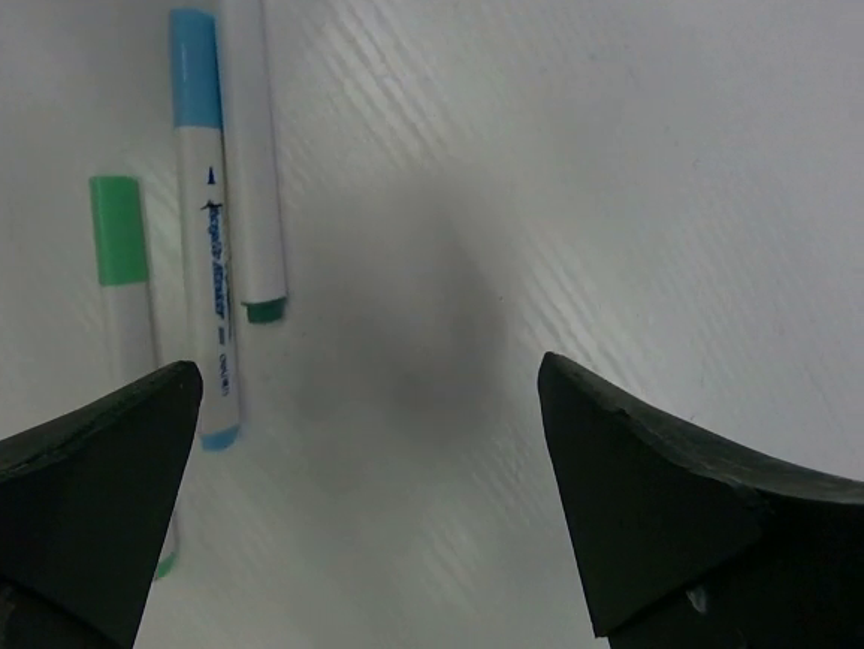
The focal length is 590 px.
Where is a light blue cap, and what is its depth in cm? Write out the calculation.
Position in the image: (195, 66)
Opposite edges: (190, 10), (198, 126)
Size in pixels = sqrt((198 - 190)^2 + (126 - 10)^2) = 116 px
Actual size: about 3.1 cm
Distance = focal length * actual size / size in pixels = 590 * 3.1 / 116 = 15.8 cm
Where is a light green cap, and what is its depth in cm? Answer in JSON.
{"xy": [117, 231], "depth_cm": 16.5}
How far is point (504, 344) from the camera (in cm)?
17.7
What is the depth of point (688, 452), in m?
0.085
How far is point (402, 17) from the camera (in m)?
0.162
